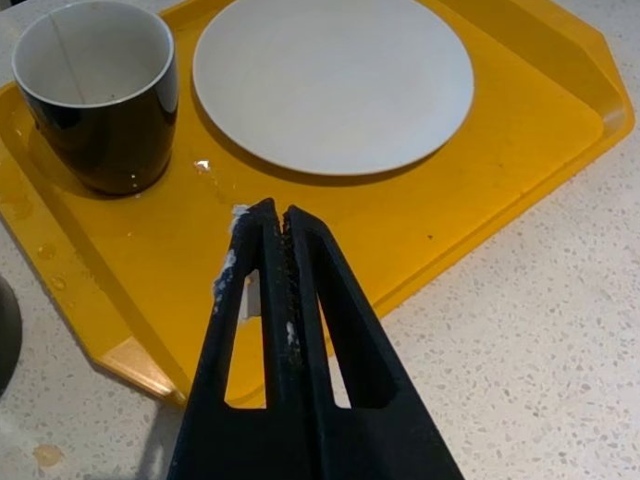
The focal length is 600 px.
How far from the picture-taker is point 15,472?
0.291 metres

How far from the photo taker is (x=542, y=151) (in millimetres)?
454

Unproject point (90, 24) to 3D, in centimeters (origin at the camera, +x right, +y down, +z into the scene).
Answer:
(-13.9, -13.1, 34.7)

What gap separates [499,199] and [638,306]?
4.10 inches

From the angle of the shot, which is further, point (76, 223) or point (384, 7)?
point (384, 7)

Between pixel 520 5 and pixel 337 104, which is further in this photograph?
pixel 520 5

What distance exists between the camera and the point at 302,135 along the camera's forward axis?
425mm

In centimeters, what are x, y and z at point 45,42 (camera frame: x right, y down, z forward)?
(-16.1, -11.7, 33.3)

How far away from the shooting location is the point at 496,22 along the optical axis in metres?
0.512

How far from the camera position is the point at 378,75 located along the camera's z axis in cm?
46.8

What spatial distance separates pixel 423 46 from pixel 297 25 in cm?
9.9

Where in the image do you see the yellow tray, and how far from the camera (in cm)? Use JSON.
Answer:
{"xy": [521, 141], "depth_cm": 45.7}

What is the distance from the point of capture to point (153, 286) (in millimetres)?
356

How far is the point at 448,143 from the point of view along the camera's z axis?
1.466 feet

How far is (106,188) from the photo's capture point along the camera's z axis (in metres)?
0.369

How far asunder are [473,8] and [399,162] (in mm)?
190

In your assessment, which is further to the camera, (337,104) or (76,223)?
(337,104)

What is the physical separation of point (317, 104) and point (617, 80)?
0.720ft
